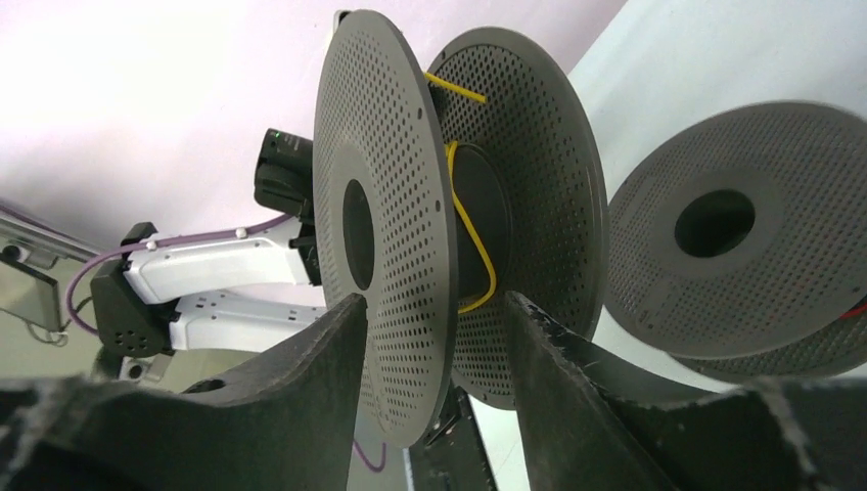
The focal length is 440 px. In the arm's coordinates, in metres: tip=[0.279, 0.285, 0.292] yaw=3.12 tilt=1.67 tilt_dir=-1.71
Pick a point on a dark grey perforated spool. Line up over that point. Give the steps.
Dark grey perforated spool: at (531, 132)
Where the gripper would land: (435, 297)
Error right in the picture ≈ 0.044 m
Error up in the picture ≈ 0.071 m
Picture right, in the arm's axes = (cos(yaw), sin(yaw)) = (cos(3.12), sin(3.12)) = (-1.000, 0.022)
Picture up, in the arm's axes = (-sin(yaw), cos(yaw)) = (-0.022, -1.000)
Move = error right * picture right + error up * picture up = 0.044 * (-1.000, 0.022) + 0.071 * (-0.022, -1.000) = (-0.046, -0.070) m
Goal = tip + move = (0.279, 0.285) + (-0.046, -0.070) = (0.233, 0.215) m
Distance to move = sqrt((-0.046)^2 + (-0.070)^2) = 0.084 m
Already lined up (within 0.02 m)? 0.084 >= 0.02, so no
